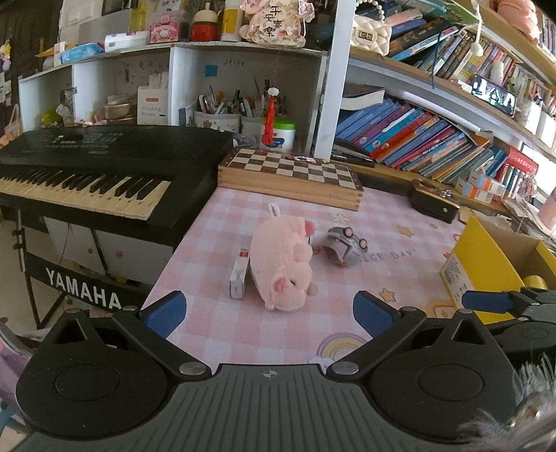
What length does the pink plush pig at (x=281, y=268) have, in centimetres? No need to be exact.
~11 centimetres
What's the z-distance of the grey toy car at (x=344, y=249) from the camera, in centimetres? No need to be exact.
~33 centimetres
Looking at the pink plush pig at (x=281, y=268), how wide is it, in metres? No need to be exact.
~0.06 metres
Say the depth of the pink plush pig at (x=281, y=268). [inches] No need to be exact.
~10 inches
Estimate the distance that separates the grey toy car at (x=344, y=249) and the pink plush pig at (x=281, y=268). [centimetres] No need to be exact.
~11 centimetres
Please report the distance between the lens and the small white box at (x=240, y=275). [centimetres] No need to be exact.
~28 centimetres
